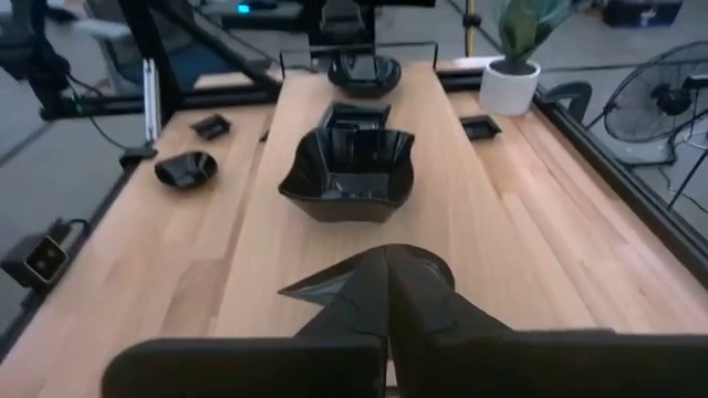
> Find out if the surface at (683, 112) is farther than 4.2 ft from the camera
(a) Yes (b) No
a
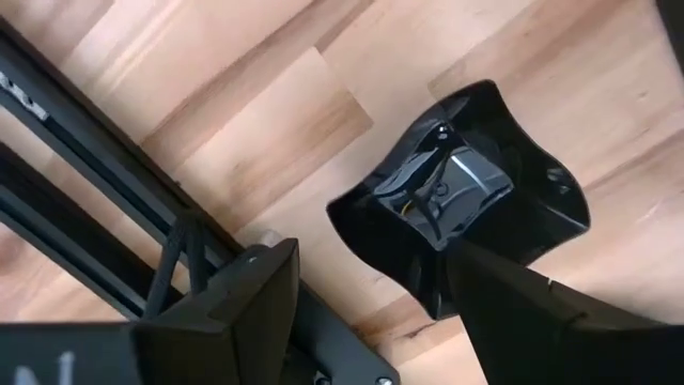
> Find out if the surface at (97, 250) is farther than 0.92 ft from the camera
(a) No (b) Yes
a
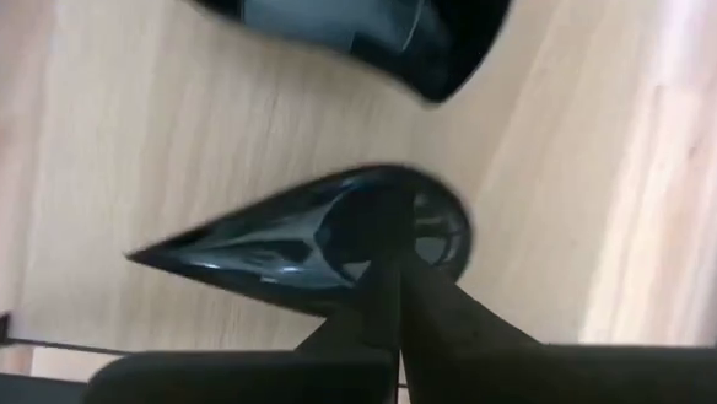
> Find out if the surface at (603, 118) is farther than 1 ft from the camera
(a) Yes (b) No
b
